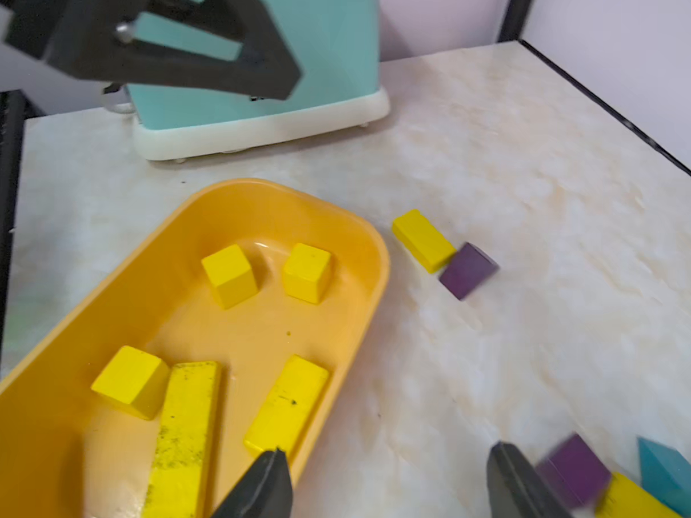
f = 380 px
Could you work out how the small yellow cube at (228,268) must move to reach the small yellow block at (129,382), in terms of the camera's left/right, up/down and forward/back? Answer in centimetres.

3.8 centimetres to the left, 6.4 centimetres down and 5.6 centimetres back

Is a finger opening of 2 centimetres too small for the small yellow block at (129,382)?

yep

